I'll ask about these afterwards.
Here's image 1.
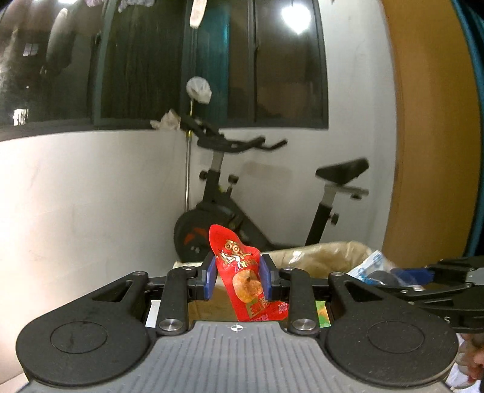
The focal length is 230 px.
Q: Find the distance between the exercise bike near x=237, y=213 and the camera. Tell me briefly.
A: Depth: 1.14 m.
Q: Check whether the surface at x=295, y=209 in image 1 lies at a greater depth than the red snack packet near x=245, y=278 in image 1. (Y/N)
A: Y
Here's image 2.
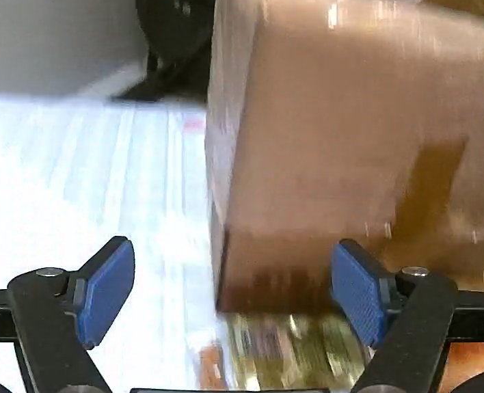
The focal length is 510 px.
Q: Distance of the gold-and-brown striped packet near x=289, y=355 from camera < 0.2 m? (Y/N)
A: N
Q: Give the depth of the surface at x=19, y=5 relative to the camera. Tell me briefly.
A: Its depth is about 1.09 m.
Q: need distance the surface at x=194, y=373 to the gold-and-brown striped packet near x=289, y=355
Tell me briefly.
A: I get 0.06 m.
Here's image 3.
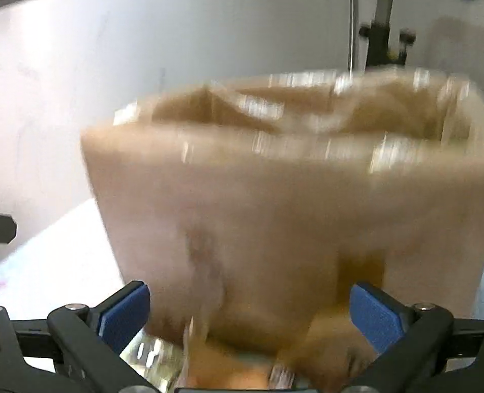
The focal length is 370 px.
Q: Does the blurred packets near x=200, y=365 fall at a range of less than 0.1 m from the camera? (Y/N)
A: N
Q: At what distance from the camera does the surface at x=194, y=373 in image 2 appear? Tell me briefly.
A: 0.30 m, roughly.
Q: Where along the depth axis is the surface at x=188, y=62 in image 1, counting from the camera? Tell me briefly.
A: Depth: 1.44 m.
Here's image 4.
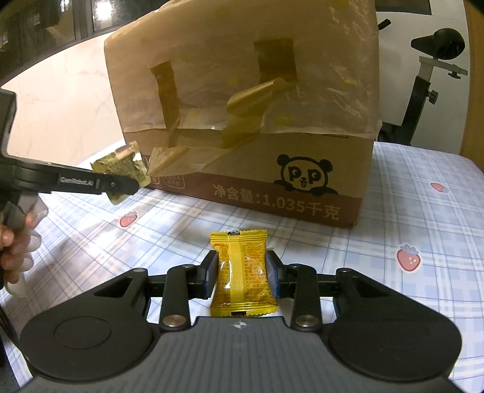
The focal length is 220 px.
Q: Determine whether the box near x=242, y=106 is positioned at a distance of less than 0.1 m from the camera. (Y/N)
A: N
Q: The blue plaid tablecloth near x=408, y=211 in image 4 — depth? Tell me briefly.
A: Its depth is about 0.19 m.
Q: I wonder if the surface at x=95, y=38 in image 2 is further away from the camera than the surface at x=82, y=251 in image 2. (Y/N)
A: Y
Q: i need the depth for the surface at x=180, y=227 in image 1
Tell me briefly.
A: The camera is 1.31 m from the surface at x=180, y=227 in image 1.
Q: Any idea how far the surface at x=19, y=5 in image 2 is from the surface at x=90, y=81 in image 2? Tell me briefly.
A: About 0.38 m apart.
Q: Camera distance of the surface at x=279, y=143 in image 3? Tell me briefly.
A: 0.20 m.
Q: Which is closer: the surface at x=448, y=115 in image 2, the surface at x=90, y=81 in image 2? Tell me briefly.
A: That would be the surface at x=448, y=115 in image 2.
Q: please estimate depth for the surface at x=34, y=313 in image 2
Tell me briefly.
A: I'd say 0.08 m.
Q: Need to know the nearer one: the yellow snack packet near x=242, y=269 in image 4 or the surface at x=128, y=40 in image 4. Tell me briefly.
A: The yellow snack packet near x=242, y=269 in image 4 sits closer.
